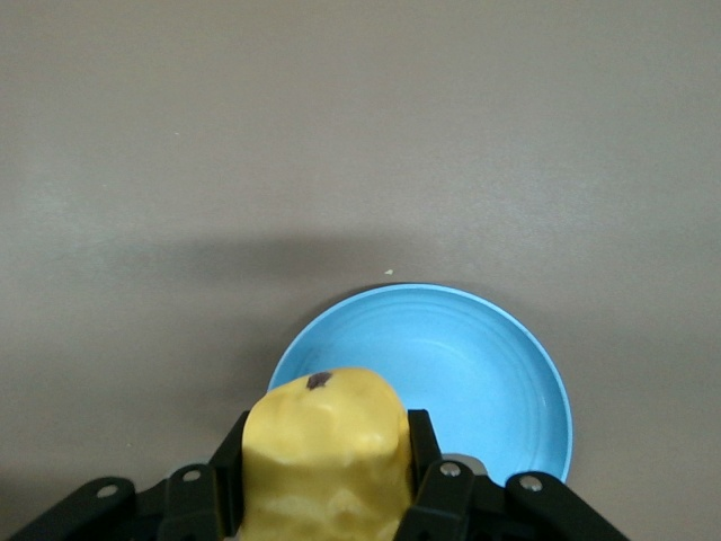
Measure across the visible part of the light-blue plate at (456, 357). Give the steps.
Real size ≈ 17.3 cm
Edge pixels: (316, 318), (572, 424)
Apparent size = sqrt((572 - 316)^2 + (424 - 318)^2) = 277 px
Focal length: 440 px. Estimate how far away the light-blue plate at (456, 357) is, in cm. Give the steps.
Distance from the camera = focal length * real size / apparent size = 440 * 17.3 / 277 = 27.5 cm
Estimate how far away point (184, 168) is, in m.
0.299
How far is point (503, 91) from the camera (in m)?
0.281
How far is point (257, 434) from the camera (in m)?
0.132
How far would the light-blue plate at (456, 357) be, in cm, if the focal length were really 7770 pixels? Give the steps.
Distance from the camera = focal length * real size / apparent size = 7770 * 17.3 / 277 = 485.3 cm
